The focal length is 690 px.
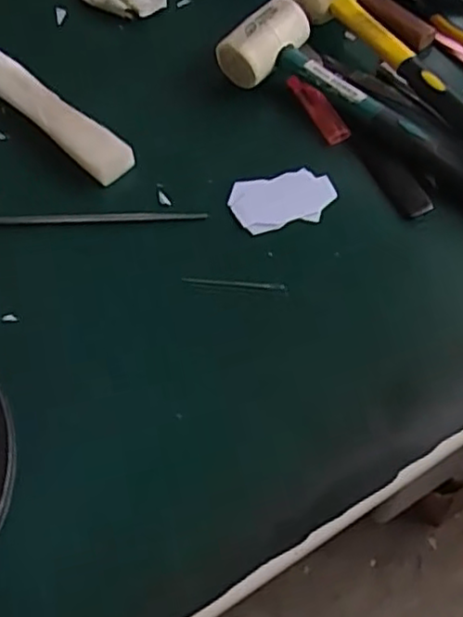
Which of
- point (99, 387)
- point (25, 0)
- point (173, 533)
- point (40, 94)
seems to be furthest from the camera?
point (25, 0)

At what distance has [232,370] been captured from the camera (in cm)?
45.7

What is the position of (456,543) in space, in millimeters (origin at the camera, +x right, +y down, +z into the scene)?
(351, 360, 1128)

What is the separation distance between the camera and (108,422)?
1.460 ft

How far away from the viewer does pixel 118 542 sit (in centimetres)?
41.0

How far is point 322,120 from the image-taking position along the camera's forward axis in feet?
1.78

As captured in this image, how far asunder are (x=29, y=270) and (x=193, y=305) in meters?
0.12

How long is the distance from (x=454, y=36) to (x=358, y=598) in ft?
2.77

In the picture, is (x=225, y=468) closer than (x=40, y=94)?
Yes

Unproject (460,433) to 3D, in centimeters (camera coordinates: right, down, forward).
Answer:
(14.0, 7.5, 43.1)

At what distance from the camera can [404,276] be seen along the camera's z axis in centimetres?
48.9

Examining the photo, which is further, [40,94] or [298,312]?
[40,94]

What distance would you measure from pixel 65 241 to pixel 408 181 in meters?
0.26

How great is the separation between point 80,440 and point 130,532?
0.06 m

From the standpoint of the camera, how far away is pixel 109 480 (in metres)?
0.42

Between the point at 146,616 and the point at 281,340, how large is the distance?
6.95 inches

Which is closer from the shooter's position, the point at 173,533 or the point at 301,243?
the point at 173,533

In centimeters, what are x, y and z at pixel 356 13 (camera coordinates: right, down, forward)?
(11.0, -25.8, 56.6)

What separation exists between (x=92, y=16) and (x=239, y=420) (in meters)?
0.43

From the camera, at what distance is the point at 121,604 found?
0.40 metres

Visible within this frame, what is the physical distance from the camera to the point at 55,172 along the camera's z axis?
21.26 inches

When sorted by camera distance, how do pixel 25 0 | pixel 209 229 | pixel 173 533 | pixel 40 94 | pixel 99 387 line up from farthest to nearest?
1. pixel 25 0
2. pixel 40 94
3. pixel 209 229
4. pixel 99 387
5. pixel 173 533

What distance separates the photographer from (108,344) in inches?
18.52
